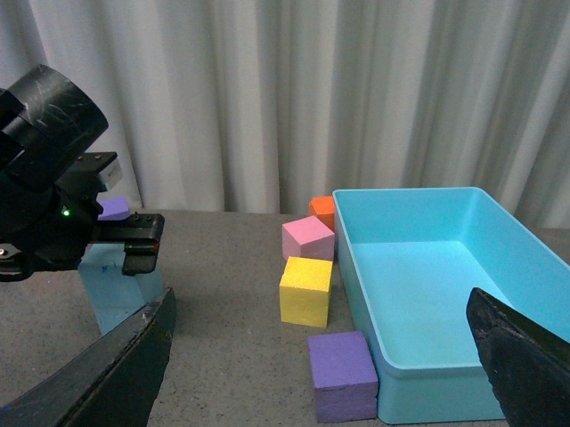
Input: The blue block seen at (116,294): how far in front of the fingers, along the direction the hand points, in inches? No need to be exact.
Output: I'd say 8 in.
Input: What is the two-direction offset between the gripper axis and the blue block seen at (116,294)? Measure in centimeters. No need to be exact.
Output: Move 19 cm to the left and 19 cm down.
